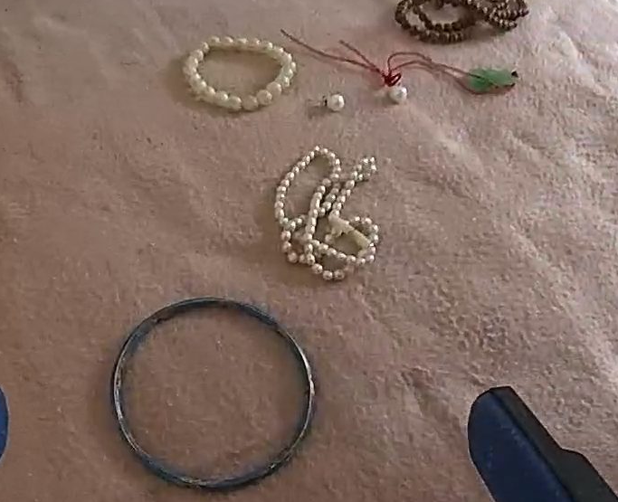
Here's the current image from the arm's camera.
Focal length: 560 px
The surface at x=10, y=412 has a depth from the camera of seventeen centimetres.
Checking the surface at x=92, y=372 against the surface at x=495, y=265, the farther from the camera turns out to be the surface at x=495, y=265.
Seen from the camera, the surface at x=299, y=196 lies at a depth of twenty-four centimetres.
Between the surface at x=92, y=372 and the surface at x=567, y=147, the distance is twenty-six centimetres.
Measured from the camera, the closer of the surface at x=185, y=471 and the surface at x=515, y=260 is the surface at x=185, y=471.
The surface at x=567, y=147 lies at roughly twenty-eight centimetres from the camera.
